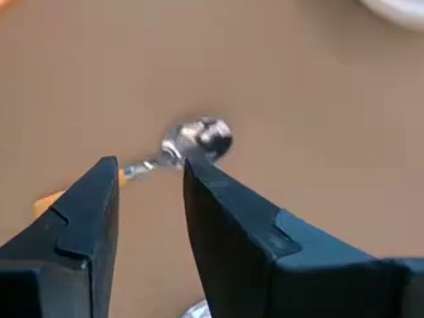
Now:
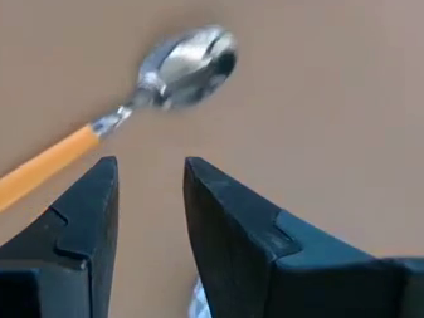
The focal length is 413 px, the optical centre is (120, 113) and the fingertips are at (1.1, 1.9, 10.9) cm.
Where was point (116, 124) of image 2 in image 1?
[141, 173]
